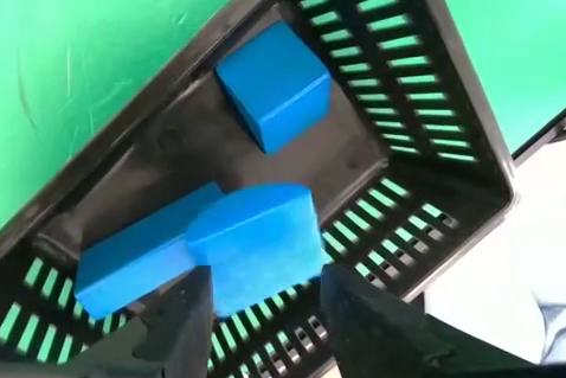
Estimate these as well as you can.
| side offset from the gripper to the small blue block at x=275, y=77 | right: 5 millimeters |
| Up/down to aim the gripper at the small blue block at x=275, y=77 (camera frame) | up |
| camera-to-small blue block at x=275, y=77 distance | 128 millimeters |
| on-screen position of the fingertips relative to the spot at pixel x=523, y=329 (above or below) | above |
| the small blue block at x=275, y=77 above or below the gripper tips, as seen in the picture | above |
